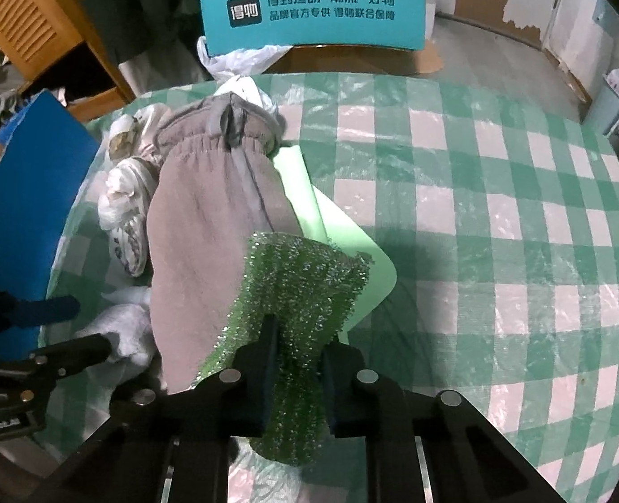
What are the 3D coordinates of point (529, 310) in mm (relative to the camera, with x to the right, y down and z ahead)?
(159, 41, 148)

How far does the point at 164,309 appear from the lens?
0.140 metres

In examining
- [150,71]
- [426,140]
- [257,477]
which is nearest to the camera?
[257,477]

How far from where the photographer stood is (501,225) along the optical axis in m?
0.171

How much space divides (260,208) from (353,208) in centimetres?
6.9

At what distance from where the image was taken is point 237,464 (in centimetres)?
13.1

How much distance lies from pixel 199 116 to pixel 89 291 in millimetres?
168

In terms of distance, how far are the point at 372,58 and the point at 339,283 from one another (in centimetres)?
43.2

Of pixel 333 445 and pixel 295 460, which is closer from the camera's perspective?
pixel 295 460

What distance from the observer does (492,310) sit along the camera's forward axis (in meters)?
0.155

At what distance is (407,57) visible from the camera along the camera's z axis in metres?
0.352

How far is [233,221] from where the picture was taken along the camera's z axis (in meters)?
0.150

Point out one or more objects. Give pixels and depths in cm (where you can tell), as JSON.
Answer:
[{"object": "green checked tablecloth", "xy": [510, 234], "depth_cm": 16.8}, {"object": "sparkly green sponge", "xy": [299, 288], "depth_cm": 11.1}, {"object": "light green sheet", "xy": [344, 243]}]

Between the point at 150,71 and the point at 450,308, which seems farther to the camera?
the point at 150,71

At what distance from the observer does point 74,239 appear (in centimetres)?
18.8

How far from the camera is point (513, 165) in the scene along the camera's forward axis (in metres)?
0.179

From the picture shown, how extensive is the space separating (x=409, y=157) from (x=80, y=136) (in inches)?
13.51

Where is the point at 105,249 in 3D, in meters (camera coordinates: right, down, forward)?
(-0.173, -0.002, 0.189)
